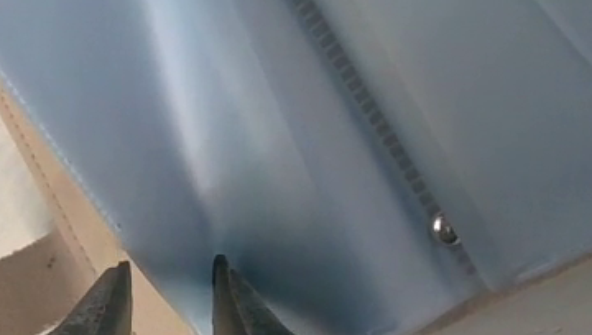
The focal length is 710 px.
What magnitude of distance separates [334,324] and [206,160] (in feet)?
0.127

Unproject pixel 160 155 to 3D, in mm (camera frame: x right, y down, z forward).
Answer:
(-27, -2, 136)

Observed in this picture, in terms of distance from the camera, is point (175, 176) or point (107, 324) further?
point (175, 176)

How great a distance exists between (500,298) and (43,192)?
0.354 feet

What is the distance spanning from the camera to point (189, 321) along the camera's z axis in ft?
0.473

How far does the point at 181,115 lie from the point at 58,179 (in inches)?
2.03

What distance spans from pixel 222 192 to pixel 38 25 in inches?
1.87

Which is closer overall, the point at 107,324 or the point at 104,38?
the point at 107,324

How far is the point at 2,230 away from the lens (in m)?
0.179

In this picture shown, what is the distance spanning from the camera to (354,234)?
0.129 meters

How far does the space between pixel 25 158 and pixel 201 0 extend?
71mm

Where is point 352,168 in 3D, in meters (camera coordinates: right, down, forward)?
(0.010, 0.000, 0.131)

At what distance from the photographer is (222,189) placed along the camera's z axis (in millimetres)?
136

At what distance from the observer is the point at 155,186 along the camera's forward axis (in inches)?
5.41

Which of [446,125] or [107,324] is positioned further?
[446,125]

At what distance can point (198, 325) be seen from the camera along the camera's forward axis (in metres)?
0.144

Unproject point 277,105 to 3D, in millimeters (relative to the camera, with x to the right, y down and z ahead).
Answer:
(-4, -11, 130)

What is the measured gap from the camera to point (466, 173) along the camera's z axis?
0.425ft

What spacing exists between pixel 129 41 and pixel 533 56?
7.1 cm

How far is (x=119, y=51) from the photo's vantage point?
0.133 m

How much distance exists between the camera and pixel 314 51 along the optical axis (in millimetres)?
137
